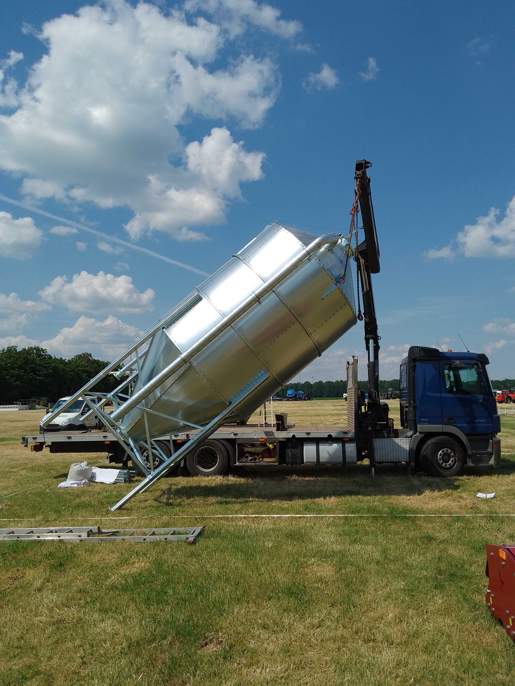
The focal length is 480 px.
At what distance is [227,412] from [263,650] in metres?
5.51

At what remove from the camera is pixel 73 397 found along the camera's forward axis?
33.3ft

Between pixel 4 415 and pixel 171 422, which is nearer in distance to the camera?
pixel 171 422

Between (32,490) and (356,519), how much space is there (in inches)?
308

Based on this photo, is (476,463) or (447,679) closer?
(447,679)

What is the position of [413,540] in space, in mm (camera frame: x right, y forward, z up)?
(2267, 6980, -2882)

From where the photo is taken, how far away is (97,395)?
10273mm

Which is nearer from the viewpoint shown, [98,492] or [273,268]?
[273,268]

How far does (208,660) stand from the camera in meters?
4.07

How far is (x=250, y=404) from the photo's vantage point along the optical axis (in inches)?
405

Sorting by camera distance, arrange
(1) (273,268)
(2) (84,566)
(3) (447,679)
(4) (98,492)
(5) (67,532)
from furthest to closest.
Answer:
(4) (98,492) → (1) (273,268) → (5) (67,532) → (2) (84,566) → (3) (447,679)

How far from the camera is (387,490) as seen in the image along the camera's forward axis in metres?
10.7

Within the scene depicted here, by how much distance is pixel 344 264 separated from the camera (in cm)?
1006

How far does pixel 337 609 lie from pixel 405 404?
8.39 m

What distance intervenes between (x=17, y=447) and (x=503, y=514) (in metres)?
19.6

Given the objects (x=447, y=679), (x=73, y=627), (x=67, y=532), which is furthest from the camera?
(x=67, y=532)

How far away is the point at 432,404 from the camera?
11914mm

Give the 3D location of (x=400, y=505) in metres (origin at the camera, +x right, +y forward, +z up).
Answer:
(2.74, 9.16, -3.11)

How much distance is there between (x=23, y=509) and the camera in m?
9.58

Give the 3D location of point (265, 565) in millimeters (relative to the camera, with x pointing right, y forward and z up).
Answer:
(102, 6078, -2828)

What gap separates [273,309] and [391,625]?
5816mm

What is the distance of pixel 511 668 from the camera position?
3908mm

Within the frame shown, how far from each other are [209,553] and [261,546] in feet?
2.52
